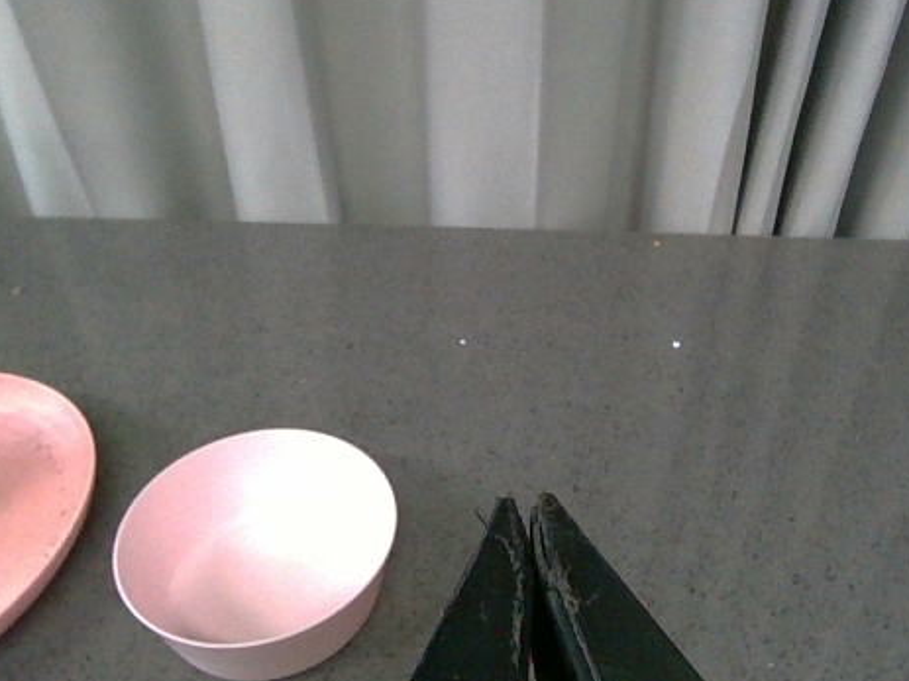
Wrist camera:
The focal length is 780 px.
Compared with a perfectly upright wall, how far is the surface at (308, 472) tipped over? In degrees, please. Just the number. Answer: 18
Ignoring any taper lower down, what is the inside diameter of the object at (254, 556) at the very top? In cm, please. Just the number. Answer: 11.7
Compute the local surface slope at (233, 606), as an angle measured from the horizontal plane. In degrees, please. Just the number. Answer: 2
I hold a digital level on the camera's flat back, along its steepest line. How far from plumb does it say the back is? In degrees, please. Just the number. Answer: 34
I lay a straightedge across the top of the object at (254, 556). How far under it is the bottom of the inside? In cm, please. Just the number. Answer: 3.8
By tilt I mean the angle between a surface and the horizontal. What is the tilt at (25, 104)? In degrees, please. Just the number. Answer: 85
